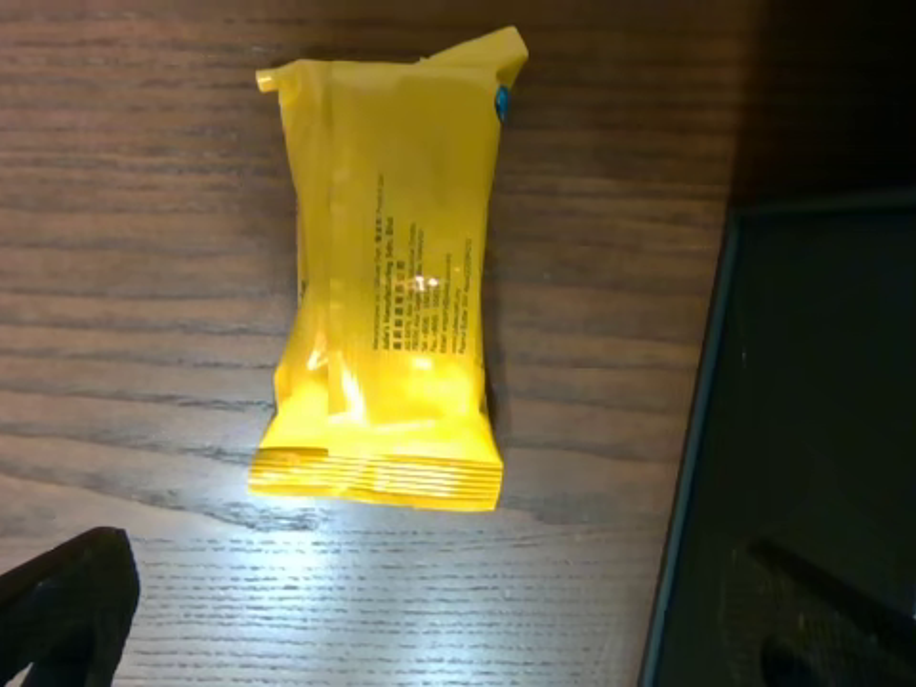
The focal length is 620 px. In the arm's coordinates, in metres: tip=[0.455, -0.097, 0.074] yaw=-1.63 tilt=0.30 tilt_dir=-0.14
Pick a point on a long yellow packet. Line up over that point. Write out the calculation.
Long yellow packet: at (378, 432)
Spot straight below the gripper: (414, 445)
Offset right in the image: about -0.009 m
Offset up in the image: about 0.003 m
Image right, in the arm's axes = (cos(yaw), sin(yaw)) = (cos(-1.63), sin(-1.63)) = (-0.059, -0.998)
Image up, in the arm's axes = (-sin(yaw), cos(yaw)) = (0.998, -0.059)
Move = offset right * image right + offset up * image up = -0.009 * (-0.059, -0.998) + 0.003 * (0.998, -0.059) = (0.004, 0.009) m
Target = tip + move = (0.455, -0.097) + (0.004, 0.009) = (0.459, -0.088) m
Length of the move = sqrt(0.004^2 + 0.009^2) = 0.010 m
Lined up to begin with (within 0.02 m)? 0.010 < 0.02, so yes
